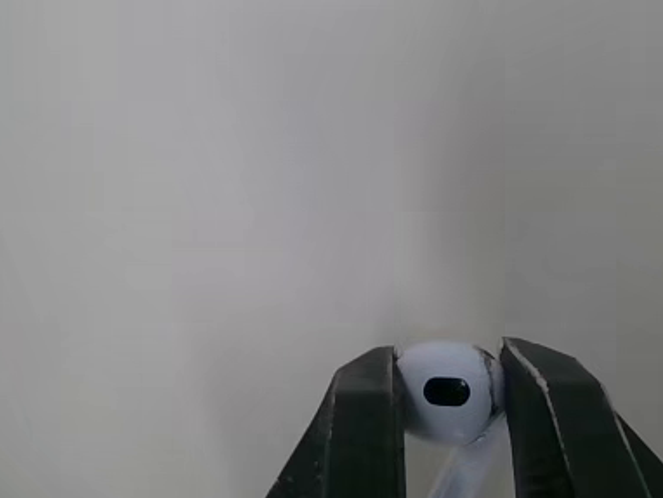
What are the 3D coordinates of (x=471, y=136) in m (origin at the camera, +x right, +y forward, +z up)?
(0.025, 0.121, 0.020)

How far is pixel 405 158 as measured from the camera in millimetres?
123

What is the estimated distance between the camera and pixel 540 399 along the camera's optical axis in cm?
7.6

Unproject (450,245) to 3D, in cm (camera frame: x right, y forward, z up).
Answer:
(2.2, 12.5, 0.1)

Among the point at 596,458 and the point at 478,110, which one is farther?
the point at 478,110

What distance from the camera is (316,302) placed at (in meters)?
0.13

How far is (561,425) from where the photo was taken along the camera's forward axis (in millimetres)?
69

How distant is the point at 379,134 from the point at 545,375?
0.193ft

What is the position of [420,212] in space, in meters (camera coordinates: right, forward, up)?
(0.017, 0.124, 0.007)

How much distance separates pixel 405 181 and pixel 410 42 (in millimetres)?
24

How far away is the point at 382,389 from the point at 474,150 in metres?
0.06

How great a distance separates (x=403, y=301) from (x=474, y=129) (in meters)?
0.03

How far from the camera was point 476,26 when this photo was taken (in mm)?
117

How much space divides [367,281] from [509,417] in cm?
4.4

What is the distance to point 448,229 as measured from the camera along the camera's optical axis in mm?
124

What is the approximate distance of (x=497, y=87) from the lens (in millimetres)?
119

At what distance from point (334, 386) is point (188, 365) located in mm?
59

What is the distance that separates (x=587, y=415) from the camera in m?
0.07

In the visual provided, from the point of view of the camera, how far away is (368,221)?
0.12m
